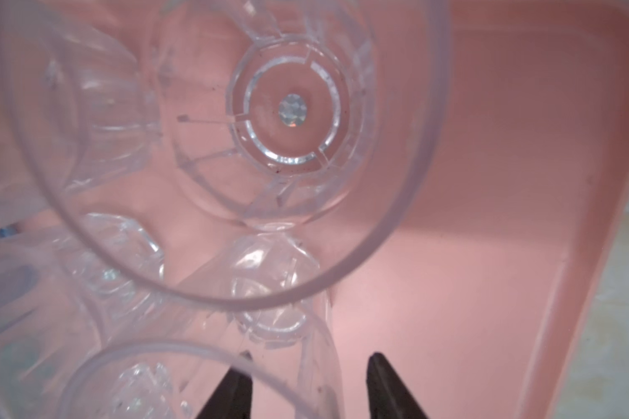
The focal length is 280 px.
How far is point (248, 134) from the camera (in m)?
0.140
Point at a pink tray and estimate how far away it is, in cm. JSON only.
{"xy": [469, 298], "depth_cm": 14.7}
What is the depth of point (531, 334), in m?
0.147
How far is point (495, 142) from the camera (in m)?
0.127
